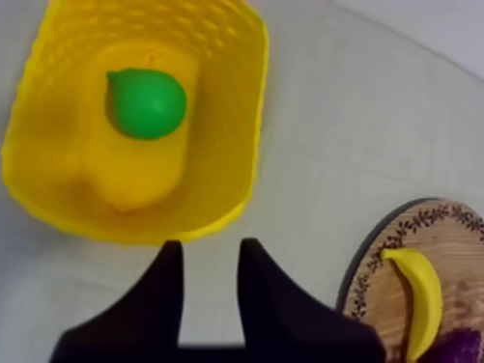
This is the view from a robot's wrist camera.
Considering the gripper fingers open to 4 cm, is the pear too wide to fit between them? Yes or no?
Yes
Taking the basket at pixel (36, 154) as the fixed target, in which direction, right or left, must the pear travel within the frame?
left
